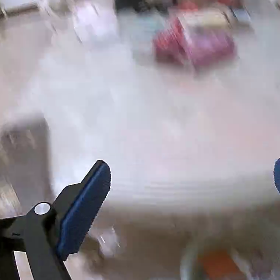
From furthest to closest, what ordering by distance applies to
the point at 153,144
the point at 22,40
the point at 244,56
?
1. the point at 22,40
2. the point at 244,56
3. the point at 153,144

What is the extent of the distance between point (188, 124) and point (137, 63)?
17.9 cm

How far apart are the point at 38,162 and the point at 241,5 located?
2.267ft

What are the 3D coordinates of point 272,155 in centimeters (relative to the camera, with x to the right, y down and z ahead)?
(15.3, 2.3, 23.5)

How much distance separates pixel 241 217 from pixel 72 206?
0.179 metres

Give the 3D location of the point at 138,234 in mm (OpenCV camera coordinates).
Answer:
(-5, 90, 205)

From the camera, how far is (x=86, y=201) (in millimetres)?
92

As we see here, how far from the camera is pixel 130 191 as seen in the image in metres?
0.232

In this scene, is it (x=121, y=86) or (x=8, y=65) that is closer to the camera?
(x=121, y=86)

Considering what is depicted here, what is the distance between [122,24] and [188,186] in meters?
0.493

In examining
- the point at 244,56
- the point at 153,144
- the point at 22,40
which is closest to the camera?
the point at 153,144

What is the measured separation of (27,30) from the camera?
7.000 feet

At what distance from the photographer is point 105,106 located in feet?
1.069

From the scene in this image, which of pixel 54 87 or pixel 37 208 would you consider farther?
pixel 54 87

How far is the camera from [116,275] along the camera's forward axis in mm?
179

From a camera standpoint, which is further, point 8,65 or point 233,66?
point 8,65

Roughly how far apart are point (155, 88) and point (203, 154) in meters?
0.143

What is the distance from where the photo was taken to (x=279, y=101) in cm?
29.5

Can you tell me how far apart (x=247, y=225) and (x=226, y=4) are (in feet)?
2.512

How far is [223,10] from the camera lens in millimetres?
627

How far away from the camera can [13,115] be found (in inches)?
13.00

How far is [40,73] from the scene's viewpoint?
0.410 meters

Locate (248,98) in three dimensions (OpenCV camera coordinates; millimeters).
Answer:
(162, -60, 309)
